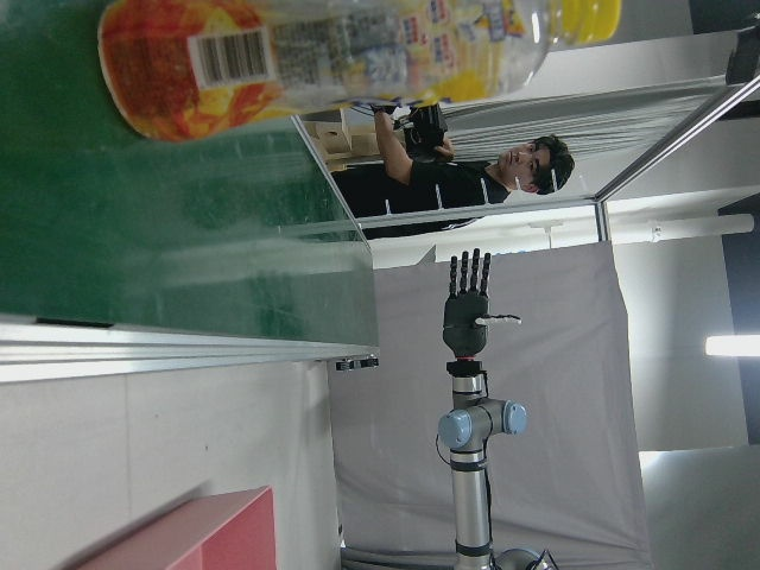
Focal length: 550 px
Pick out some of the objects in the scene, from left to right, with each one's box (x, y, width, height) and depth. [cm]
1. pink box: [80, 487, 197, 83], 73.6 cm
2. clear plastic bottle: [99, 0, 522, 140], 22.7 cm
3. gray curtain: [329, 243, 323, 327], 165.5 cm

